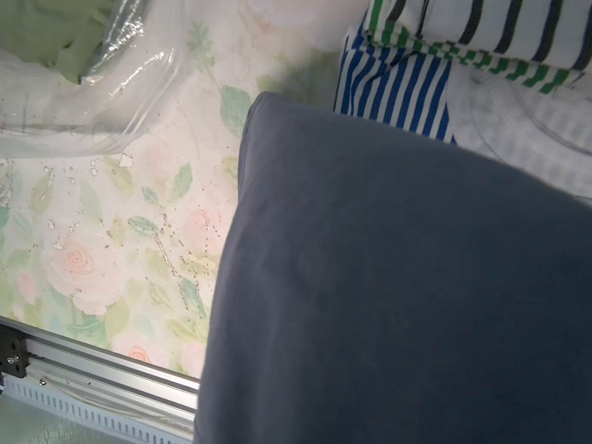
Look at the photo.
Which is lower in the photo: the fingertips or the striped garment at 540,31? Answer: the fingertips
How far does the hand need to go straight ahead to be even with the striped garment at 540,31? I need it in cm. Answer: 11.2 cm
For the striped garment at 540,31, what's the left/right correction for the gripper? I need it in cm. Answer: right 14.2 cm
